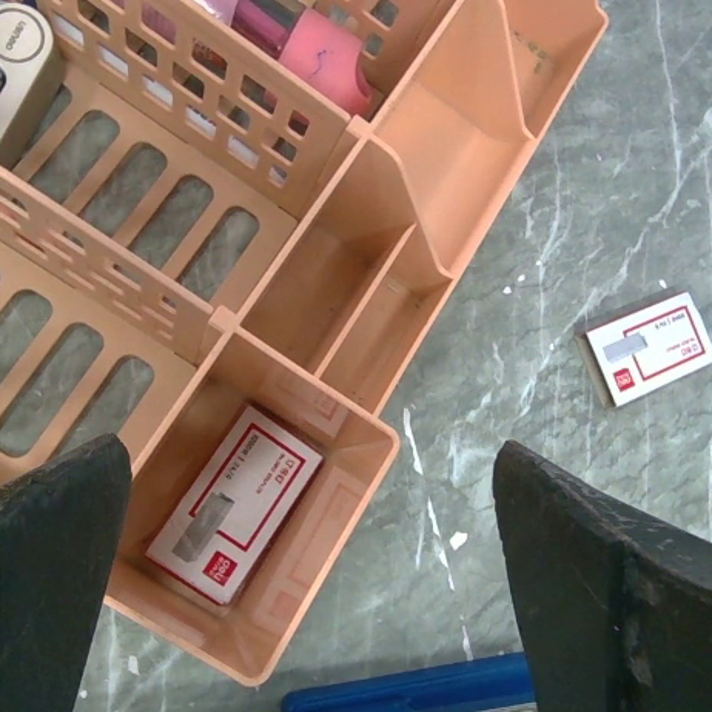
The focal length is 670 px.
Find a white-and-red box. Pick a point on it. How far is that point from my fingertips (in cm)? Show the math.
Where the fingertips would meet: at (308, 452), depth ≈ 14.9 cm
White-and-red box: at (216, 532), depth ≈ 25.4 cm
Forward = object depth - fingertip depth = 25.4 - 14.9 = 10.5 cm
Right of the fingertips ≈ -4.0 cm
Down from the fingertips ≈ 4.3 cm
Straight-line distance = √(forward² + right² + down²) = √(10.5² + (-4.0)² + 4.3²) = 12.0 cm
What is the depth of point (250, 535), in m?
0.257
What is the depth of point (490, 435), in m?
0.310
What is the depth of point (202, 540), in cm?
25.3
